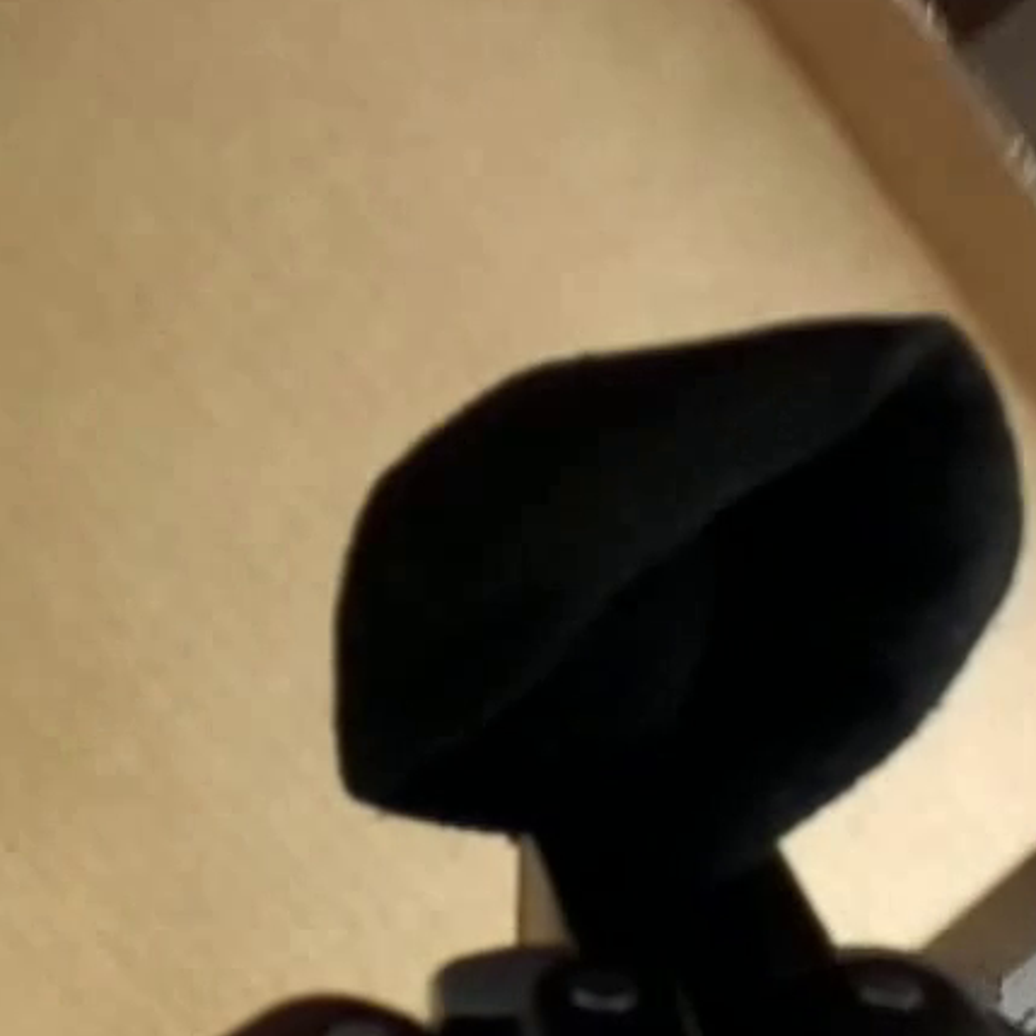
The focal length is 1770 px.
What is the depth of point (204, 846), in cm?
35.5
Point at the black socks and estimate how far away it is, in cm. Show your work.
Pixel: (679, 588)
Edges: (420, 819), (949, 321)
Size in the image = √((949 - 420)² + (819 - 321)²) = 727 px
True size ≈ 5.3 cm
Depth = focal length × true size / size in the image = 1770 × 5.3 / 727 = 12.9 cm
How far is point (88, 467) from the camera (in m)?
0.33
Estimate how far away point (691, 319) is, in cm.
33.9
